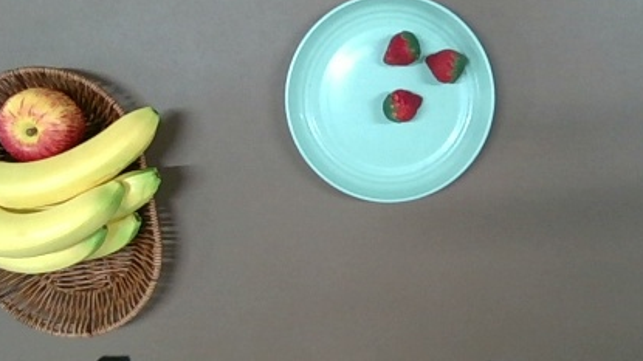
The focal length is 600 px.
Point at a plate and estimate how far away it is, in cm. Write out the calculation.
Pixel: (358, 137)
Edges: (285, 97), (495, 97)
Size in the image = 495 - 285 = 210 px
True size ≈ 20.0 cm
Distance = focal length × true size / size in the image = 600 × 20.0 / 210 = 57.1 cm
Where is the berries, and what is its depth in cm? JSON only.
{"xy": [403, 48], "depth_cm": 55.5}
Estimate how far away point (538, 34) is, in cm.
57.7
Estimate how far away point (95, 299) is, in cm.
63.7
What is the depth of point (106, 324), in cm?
62.3
